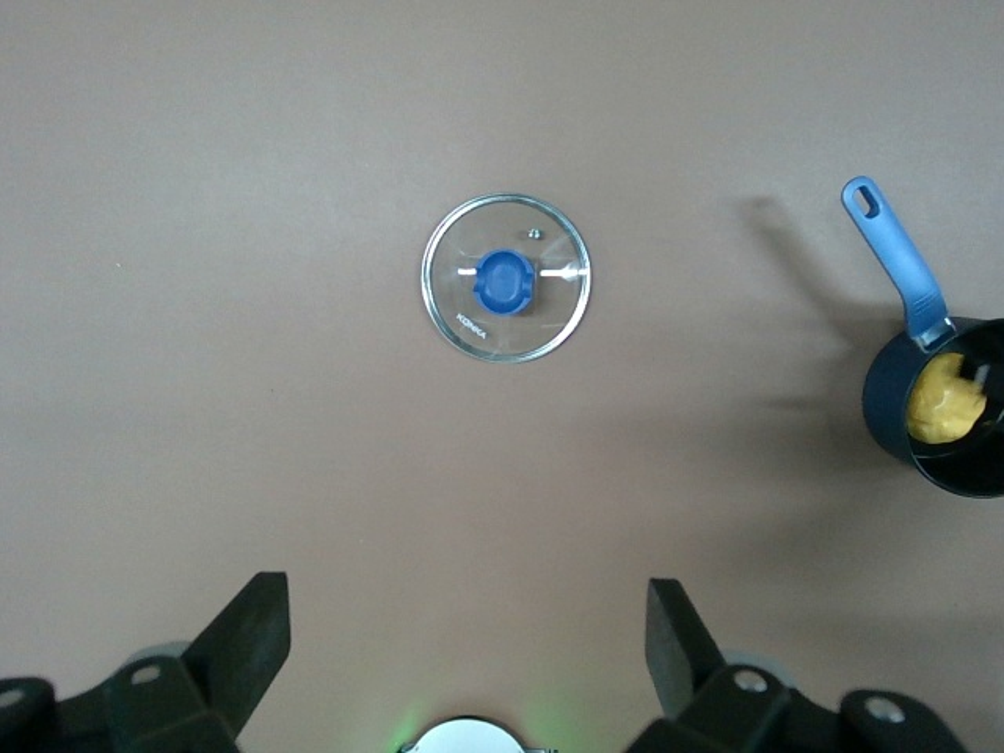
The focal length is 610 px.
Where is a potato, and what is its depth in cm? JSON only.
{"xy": [945, 400], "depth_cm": 56.8}
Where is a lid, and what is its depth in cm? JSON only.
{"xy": [505, 281], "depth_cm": 56.5}
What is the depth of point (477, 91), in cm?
59.2
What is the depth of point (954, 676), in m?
0.69
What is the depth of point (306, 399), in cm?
65.5
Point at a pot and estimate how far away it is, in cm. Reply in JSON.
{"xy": [887, 411], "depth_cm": 58.0}
